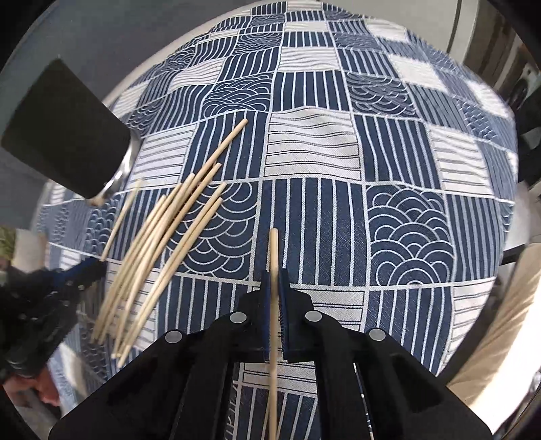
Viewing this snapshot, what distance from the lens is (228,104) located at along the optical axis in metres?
0.185

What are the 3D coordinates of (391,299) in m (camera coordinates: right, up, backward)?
(0.079, -0.048, -0.112)

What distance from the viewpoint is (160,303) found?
14.0cm

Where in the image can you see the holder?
(64, 129)

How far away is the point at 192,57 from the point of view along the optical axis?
0.806 feet

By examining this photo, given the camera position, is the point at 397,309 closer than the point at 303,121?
Yes

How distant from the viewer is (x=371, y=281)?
11.8 centimetres

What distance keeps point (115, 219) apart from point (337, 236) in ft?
0.694

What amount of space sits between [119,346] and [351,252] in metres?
0.219

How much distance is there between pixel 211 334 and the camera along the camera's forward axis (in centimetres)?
6.8

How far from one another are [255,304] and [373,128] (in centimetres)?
16.3

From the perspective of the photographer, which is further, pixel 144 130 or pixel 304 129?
pixel 144 130

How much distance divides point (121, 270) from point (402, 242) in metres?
0.234

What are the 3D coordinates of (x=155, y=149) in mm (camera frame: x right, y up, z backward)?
(-124, 83, -190)

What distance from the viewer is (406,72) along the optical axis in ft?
0.537

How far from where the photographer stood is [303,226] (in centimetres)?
13.7

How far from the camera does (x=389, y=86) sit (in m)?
0.159

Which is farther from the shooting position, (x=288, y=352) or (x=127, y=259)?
(x=127, y=259)
